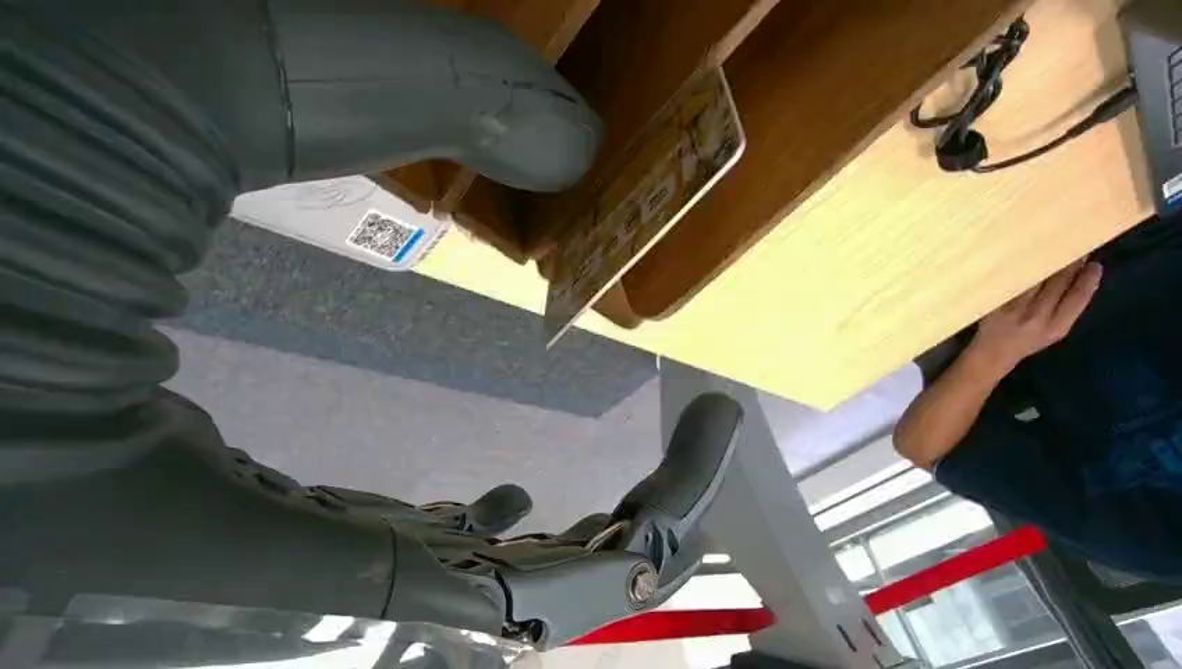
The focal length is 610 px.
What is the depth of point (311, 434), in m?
1.818
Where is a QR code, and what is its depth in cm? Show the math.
Pixel: (384, 236)
Edge pixels: (359, 225), (409, 247)
Apparent span = sqrt((409 - 359)^2 + (247 - 225)^2) = 55 px
Actual span ≈ 2.2 cm
Depth = focal length * actual span / apparent span = 610 * 2.2 / 55 = 24.4 cm
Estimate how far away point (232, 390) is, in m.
1.553
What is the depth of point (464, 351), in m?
1.662
